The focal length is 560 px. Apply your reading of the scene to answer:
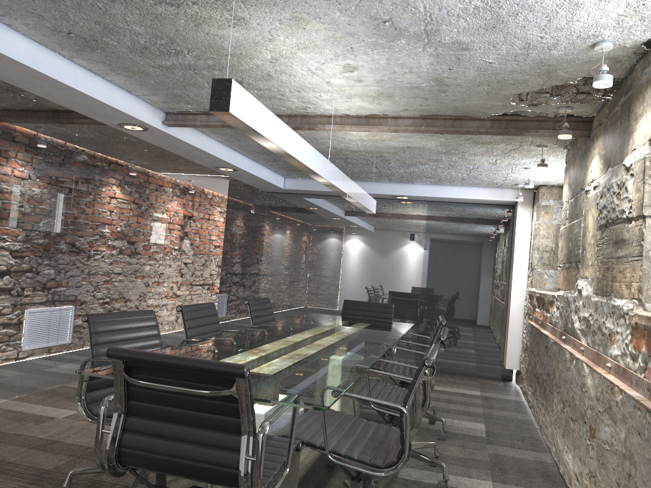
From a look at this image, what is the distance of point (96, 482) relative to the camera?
274cm

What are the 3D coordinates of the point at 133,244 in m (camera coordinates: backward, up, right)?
(-5.40, 0.00, -1.84)

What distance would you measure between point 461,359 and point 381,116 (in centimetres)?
380

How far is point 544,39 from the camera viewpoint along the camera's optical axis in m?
2.32

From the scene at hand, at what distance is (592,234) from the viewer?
10.2 feet

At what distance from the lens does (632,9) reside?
2014 millimetres

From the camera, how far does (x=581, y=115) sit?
130 inches

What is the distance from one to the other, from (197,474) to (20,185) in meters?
3.06

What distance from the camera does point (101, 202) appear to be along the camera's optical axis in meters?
4.88

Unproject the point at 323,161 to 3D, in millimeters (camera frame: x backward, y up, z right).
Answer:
(-3098, 456, -9)

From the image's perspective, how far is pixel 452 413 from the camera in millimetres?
4686

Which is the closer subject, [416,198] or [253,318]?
[253,318]

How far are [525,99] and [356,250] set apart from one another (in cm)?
396

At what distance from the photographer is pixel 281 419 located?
2.45 m

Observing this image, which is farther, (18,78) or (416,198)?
(416,198)

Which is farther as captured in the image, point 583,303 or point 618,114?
point 583,303

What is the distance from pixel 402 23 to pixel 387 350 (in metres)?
1.69

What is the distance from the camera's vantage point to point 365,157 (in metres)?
5.14

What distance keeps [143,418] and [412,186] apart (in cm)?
501

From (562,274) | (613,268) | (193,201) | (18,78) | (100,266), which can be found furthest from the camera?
(193,201)

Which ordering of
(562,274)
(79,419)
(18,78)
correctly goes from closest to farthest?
(18,78), (79,419), (562,274)

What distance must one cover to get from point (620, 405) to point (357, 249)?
4.74 m

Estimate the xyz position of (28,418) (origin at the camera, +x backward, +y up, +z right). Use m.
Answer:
(-3.62, -1.12, -1.91)
